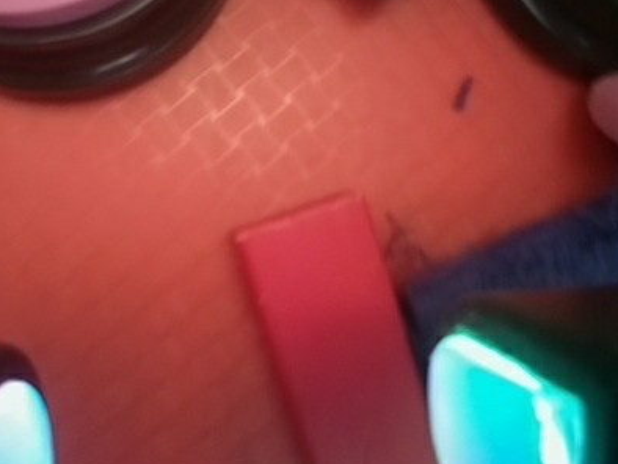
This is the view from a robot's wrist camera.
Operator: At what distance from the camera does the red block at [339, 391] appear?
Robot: Roughly 11.2cm from the viewpoint.
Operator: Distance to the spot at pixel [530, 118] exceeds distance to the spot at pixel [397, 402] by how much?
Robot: Roughly 2.1cm.
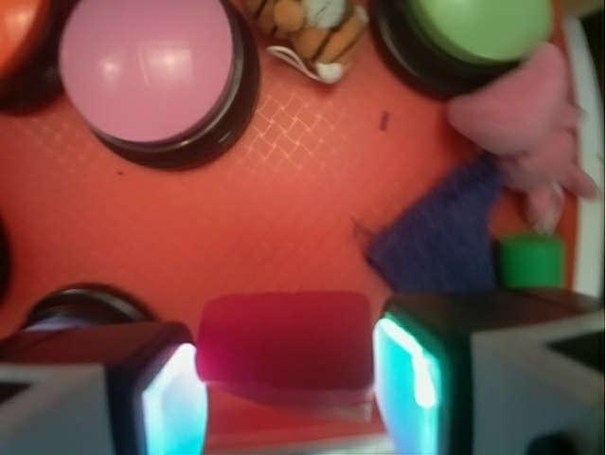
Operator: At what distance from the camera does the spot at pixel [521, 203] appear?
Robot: Roughly 16.0cm from the viewpoint.
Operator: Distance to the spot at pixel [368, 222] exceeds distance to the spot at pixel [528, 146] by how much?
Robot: Roughly 3.9cm.
